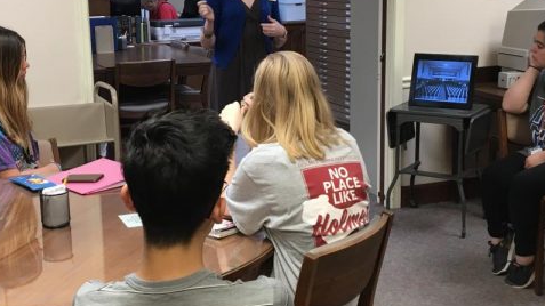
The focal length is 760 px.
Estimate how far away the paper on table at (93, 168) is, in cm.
284.0
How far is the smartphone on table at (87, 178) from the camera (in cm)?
278.1
